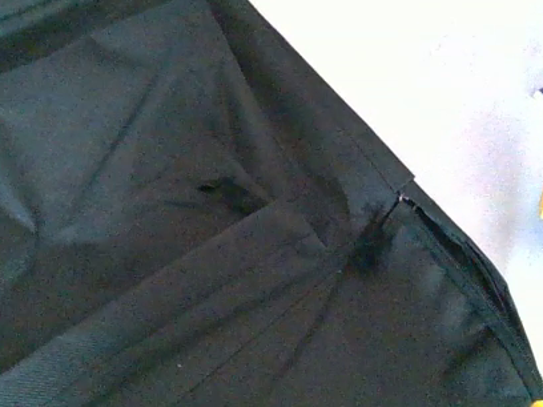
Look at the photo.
point [91, 295] depth (meters): 0.245
camera depth of point [443, 374] (meters): 0.281
distance from camera to point [5, 105] (meters): 0.261
range to point [450, 279] (meters): 0.308
estimated depth of point [296, 212] (meters): 0.275
depth to point [513, 347] (meters): 0.282
depth at point [430, 378] (meters): 0.279
